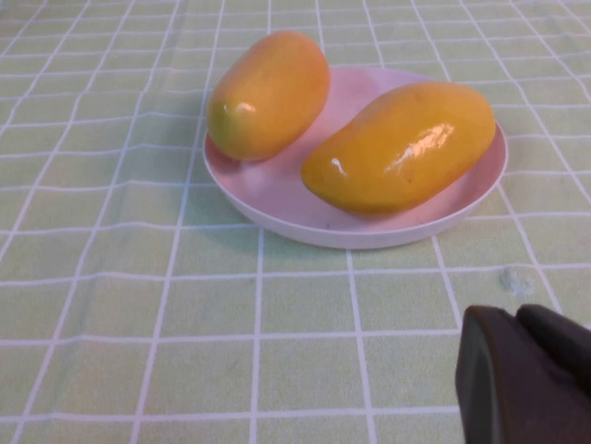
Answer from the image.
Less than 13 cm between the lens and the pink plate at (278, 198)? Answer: No.
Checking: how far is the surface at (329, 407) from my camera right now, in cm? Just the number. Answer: 23.4
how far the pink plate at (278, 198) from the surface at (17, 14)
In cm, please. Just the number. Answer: 42.3
